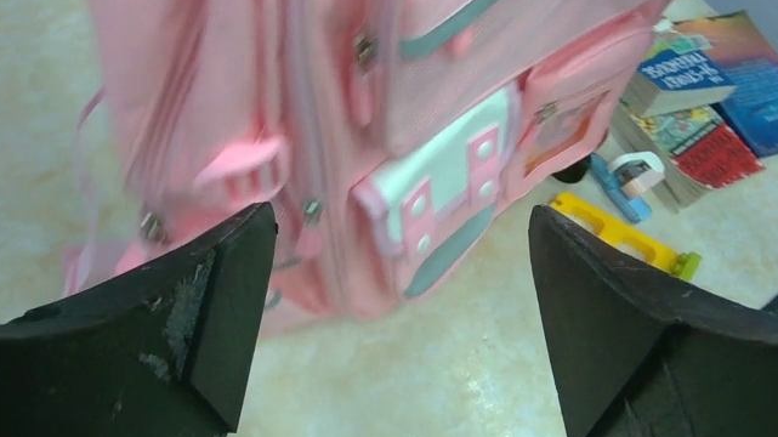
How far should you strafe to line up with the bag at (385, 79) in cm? Left by 0.5 cm
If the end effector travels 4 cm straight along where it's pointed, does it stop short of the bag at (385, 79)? Yes
